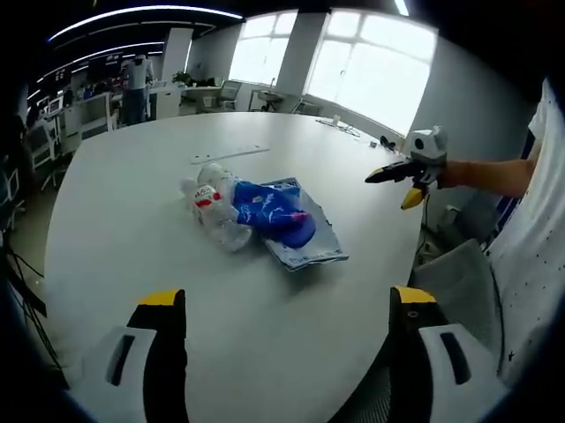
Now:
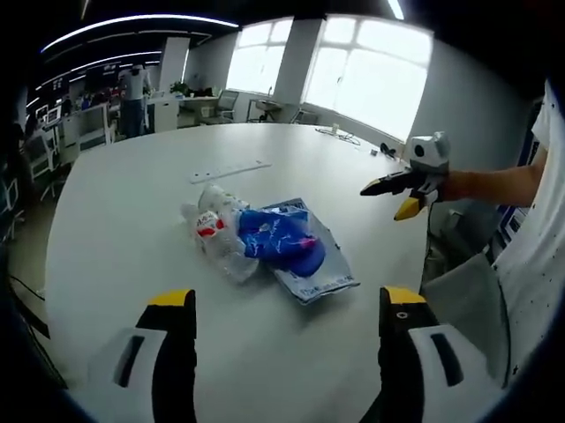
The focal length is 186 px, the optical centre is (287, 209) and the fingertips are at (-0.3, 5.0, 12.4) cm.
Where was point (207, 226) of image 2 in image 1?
[205, 197]
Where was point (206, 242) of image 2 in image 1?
[203, 213]
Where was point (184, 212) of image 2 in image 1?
[183, 187]
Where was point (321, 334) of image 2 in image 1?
[312, 302]
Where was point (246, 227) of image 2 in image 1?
[241, 197]
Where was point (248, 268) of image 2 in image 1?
[241, 236]
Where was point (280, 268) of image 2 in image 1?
[271, 238]
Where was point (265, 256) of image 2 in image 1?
[257, 225]
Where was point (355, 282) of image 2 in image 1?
[343, 255]
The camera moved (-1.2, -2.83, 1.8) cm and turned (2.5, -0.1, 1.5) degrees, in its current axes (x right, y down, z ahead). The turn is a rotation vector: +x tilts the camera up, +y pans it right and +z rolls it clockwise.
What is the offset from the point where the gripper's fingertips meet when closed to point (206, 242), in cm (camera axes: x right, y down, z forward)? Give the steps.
Match in image 1: (203, 213)
Lens distortion: too large to triangulate
Depth by eye ~ 25.0 cm
Right of the camera ~ -11.9 cm
Down from the camera ~ 4.8 cm
Offset = (right, down, depth) - fingertips = (-11.9, 4.8, 25.0) - (-0.3, 5.0, 12.4) = (-11.6, -0.2, 12.6) cm
Between the fingers? no
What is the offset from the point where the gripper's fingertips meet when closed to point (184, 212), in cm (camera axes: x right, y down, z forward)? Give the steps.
Match in image 1: (183, 187)
Lens distortion: too large to triangulate
Depth by eye ~ 29.7 cm
Right of the camera ~ -18.5 cm
Down from the camera ~ 0.6 cm
Offset = (right, down, depth) - fingertips = (-18.5, 0.6, 29.7) - (-0.3, 5.0, 12.4) = (-18.2, -4.4, 17.3) cm
Between the fingers? no
